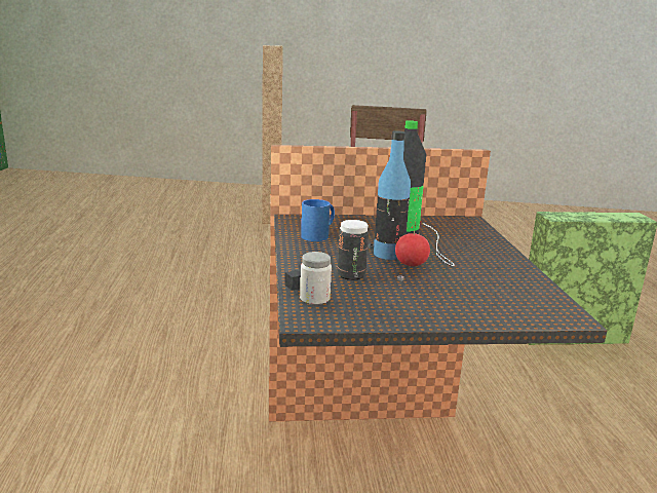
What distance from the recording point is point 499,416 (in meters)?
2.13

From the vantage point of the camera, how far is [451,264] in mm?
1449

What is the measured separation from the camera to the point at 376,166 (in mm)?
1774

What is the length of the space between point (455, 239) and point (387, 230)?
270 millimetres

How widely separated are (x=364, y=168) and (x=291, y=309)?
709 mm

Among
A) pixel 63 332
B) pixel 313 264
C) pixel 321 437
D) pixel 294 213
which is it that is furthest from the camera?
pixel 63 332

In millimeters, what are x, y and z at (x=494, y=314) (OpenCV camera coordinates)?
(329, 135, 1200)

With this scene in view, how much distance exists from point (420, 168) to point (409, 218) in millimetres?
127

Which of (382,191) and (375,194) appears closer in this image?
(382,191)

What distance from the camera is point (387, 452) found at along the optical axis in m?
1.92

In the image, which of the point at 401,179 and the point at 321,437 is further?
the point at 321,437

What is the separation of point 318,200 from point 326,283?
44.7 cm

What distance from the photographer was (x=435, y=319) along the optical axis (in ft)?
3.83

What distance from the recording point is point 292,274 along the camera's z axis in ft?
4.17

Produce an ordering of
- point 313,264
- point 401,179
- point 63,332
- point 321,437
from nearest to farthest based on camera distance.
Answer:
point 313,264 < point 401,179 < point 321,437 < point 63,332

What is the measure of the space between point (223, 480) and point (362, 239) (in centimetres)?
92.9

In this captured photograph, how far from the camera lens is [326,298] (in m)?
1.21

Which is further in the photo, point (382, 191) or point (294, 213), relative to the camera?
point (294, 213)

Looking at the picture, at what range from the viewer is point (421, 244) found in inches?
54.66

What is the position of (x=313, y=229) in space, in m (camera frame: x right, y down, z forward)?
(-0.038, -0.043, 1.552)

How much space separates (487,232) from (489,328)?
0.59 metres

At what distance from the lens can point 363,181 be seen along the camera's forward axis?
1.79 metres

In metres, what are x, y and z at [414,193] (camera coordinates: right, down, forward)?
(0.214, -0.132, 1.511)
